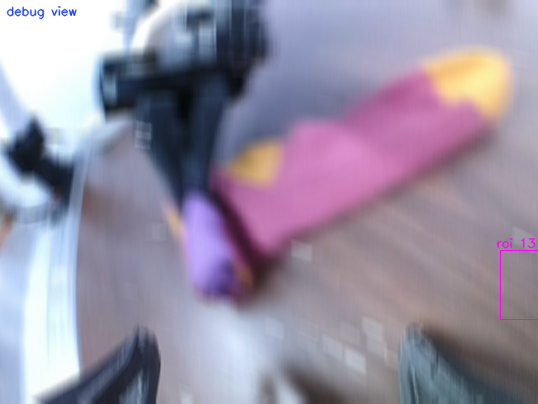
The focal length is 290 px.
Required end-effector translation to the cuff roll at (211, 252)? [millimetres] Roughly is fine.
left: 31 mm, up: 10 mm and forward: 49 mm
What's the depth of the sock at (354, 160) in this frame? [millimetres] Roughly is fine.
around 154 mm
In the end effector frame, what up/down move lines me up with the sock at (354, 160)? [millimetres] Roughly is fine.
up: 46 mm
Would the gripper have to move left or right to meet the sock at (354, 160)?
right
